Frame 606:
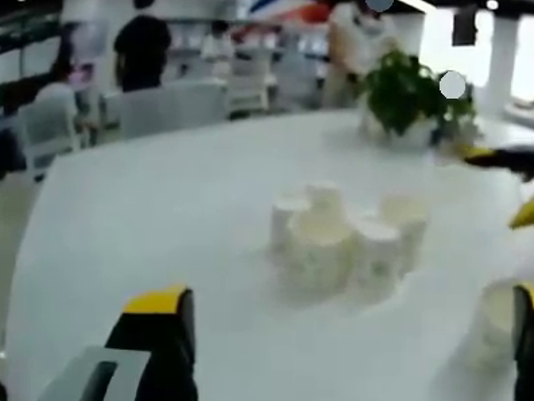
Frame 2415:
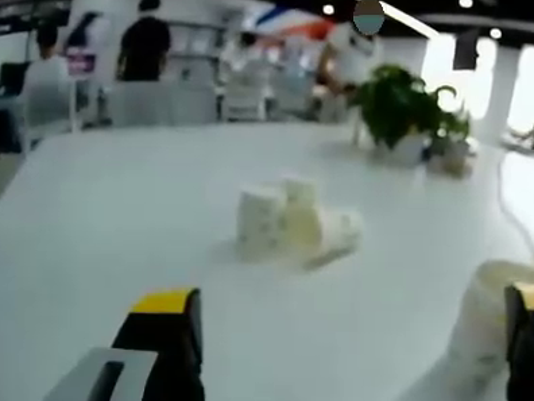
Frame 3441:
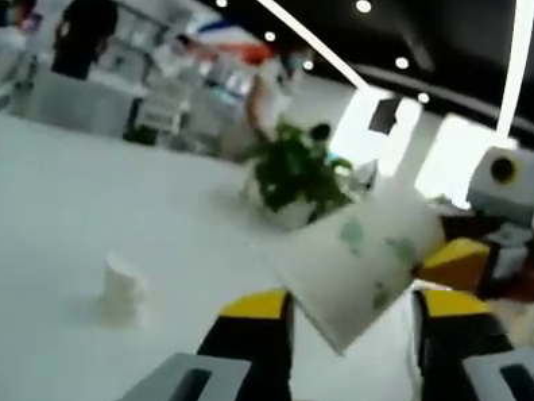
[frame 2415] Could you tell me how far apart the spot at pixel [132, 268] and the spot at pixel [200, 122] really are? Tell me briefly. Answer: 90.3 cm or so.
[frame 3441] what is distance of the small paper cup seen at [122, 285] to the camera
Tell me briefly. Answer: 31.6 cm from the camera.
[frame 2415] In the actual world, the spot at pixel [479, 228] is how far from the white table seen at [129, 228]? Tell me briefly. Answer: Around 59.0 cm, point to point.
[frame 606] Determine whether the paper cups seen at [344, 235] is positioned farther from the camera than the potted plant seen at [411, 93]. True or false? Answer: false
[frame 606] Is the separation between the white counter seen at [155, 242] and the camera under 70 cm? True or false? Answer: true
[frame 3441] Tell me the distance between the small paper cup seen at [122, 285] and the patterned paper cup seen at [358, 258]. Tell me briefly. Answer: That's roughly 30.7 cm.
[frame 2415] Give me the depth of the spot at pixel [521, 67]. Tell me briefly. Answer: Roughly 298.7 cm.
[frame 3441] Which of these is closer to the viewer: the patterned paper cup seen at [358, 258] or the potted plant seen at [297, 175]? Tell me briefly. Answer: The patterned paper cup is closest.
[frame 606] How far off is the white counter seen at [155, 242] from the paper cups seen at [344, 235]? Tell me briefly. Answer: I get 29.1 cm.
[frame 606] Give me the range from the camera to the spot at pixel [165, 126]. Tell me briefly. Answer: Looks like 103.9 cm.
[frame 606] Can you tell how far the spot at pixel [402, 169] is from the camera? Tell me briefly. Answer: It's about 67.0 cm away.
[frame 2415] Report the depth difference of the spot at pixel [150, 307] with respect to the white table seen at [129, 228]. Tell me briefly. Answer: -28.2 cm, approximately.
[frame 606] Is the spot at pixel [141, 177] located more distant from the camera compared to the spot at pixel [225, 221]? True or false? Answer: true
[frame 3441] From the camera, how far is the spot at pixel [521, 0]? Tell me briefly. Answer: That's 95.9 cm.
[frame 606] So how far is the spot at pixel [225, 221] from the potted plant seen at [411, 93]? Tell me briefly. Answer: Close to 61.0 cm.
